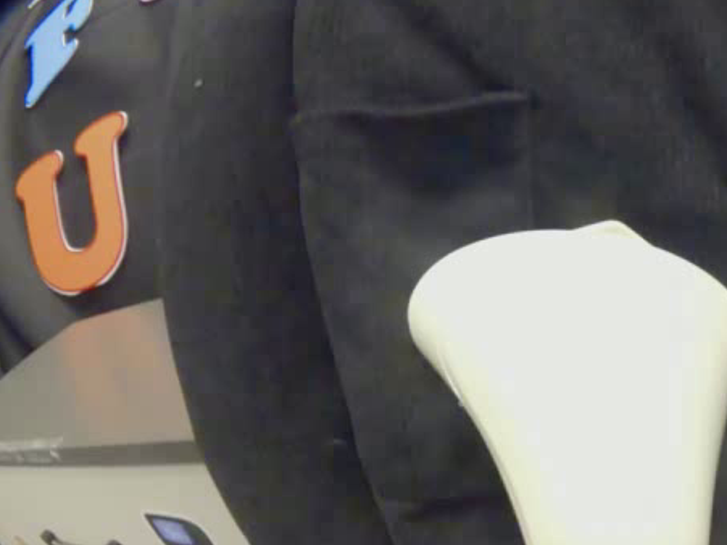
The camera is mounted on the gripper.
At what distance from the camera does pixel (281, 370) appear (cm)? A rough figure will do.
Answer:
About 18 centimeters
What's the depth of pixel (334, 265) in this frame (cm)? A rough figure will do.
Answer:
About 16 centimeters
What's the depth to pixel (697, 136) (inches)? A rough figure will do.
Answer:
About 5 inches
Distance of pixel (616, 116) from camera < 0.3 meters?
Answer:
Yes
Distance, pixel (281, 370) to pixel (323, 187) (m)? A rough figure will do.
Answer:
About 0.07 meters
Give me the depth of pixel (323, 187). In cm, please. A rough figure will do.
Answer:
About 16 centimeters
